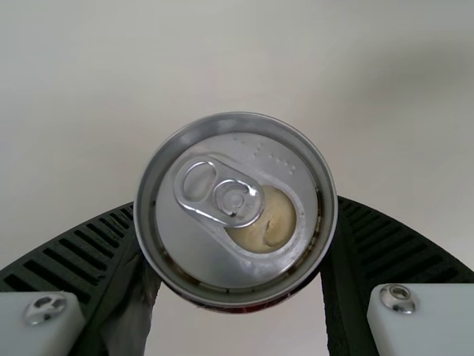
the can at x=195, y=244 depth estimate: 99 millimetres.
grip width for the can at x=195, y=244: 62 millimetres.
